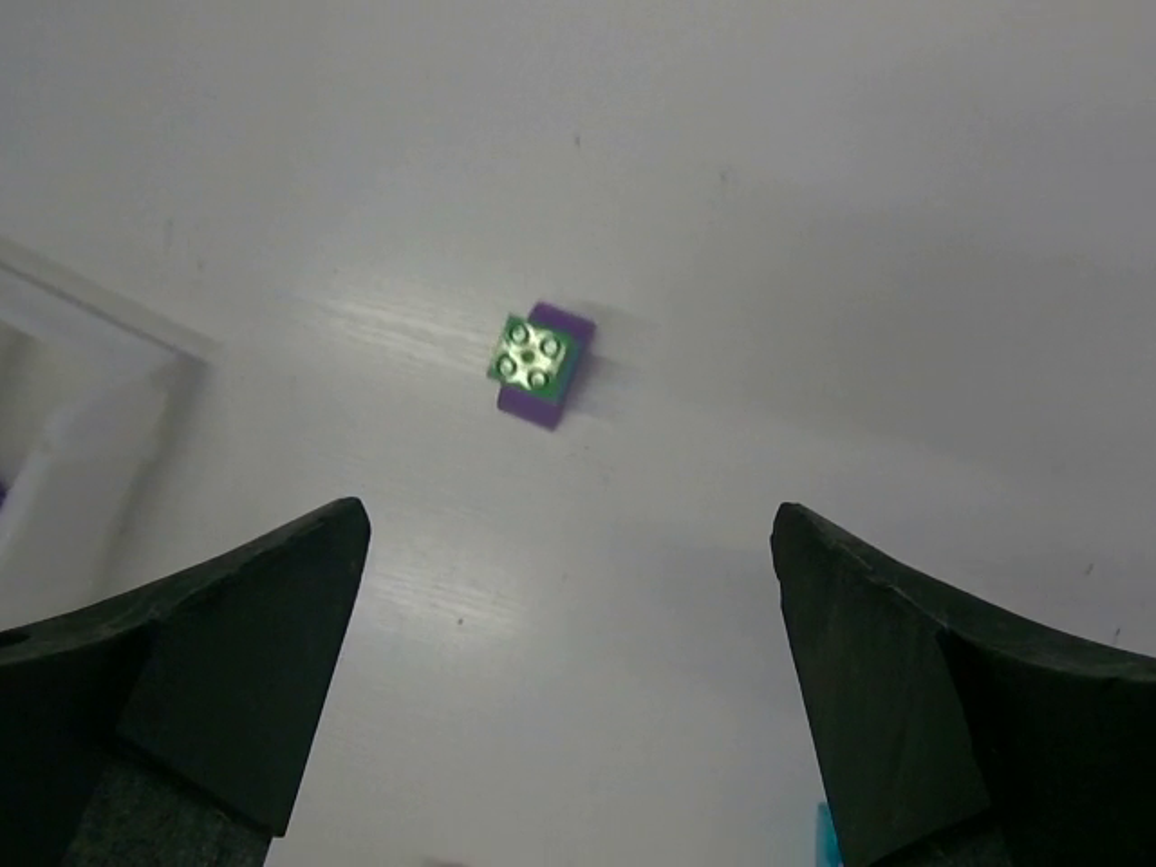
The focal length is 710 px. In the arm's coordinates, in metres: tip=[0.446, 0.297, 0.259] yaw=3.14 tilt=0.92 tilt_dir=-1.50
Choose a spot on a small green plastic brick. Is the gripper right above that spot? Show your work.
Small green plastic brick: pixel (528, 362)
Where the gripper would land: (629, 483)
Gap right in the image ≈ -0.043 m
Gap up in the image ≈ 0.058 m
Image right, in the arm's axes = (cos(yaw), sin(yaw)) = (cos(3.14), sin(3.14)) = (-1.000, 0.002)
Image up, in the arm's axes = (-sin(yaw), cos(yaw)) = (-0.002, -1.000)
Move = gap right × image right + gap up × image up = -0.043 × (-1.000, 0.002) + 0.058 × (-0.002, -1.000) = (0.043, -0.058) m
New position = tip + move = (0.446, 0.297) + (0.043, -0.058) = (0.489, 0.239) m
Distance to move = √(0.043² + (-0.058)²) = 0.072 m
Lined up (within 0.02 m)? 0.072 ≥ 0.02, so no
